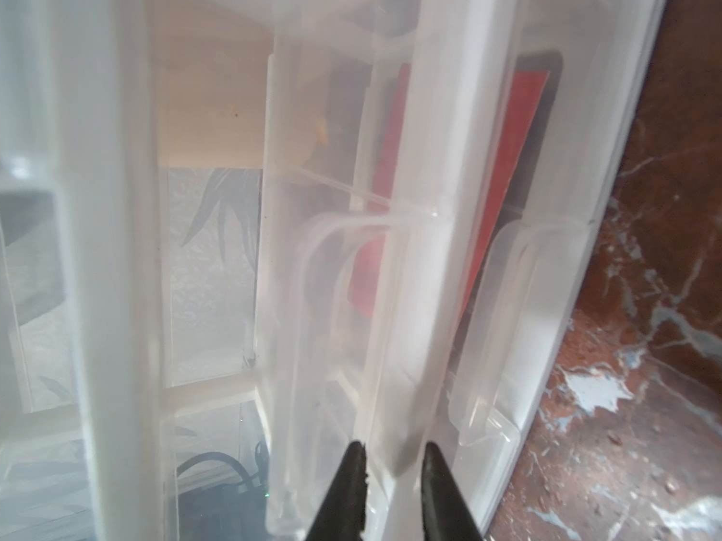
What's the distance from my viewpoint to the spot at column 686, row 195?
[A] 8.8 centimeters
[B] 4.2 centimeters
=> A
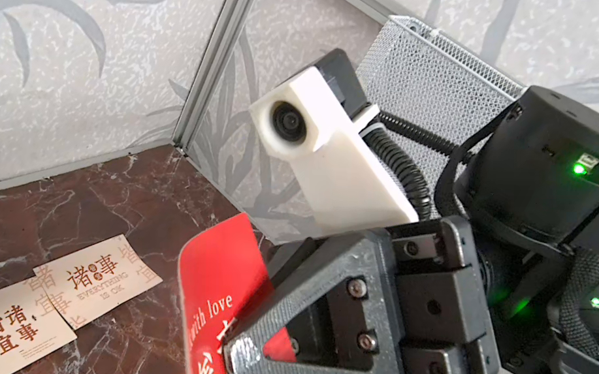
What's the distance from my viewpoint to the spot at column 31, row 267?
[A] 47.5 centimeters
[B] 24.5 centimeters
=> A
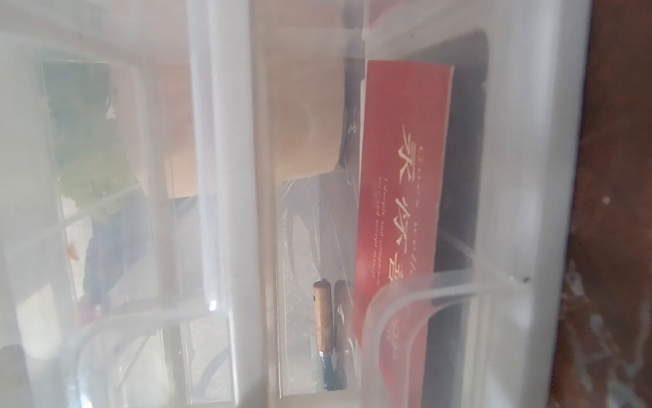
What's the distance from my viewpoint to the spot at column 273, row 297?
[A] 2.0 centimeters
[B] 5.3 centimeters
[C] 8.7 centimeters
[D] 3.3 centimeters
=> C
